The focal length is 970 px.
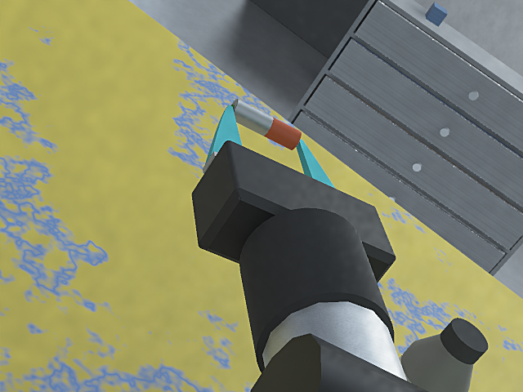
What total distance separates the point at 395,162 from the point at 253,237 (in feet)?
7.482

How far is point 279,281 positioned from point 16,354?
19.6cm

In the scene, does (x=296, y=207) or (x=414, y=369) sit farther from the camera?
(x=414, y=369)

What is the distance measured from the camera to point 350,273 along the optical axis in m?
0.461

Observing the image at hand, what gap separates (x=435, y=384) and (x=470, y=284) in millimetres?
345

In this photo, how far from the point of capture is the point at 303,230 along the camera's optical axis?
0.486 m

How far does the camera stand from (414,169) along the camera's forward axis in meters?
2.711

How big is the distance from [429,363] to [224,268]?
0.621ft

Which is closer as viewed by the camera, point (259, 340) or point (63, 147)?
point (259, 340)

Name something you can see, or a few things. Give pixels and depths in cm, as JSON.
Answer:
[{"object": "battery", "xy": [265, 125], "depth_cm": 63.9}]

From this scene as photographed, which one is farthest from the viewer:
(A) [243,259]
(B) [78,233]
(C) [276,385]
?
(B) [78,233]

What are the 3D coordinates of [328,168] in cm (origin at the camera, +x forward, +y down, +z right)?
(100.4, -2.8, 7.0)

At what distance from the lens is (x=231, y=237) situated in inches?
20.09

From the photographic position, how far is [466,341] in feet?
2.096

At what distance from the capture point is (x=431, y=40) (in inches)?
101.96

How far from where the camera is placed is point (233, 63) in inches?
136.08

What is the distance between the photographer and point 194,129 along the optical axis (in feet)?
2.989

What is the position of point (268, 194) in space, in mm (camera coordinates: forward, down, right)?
(511, -1, 4)
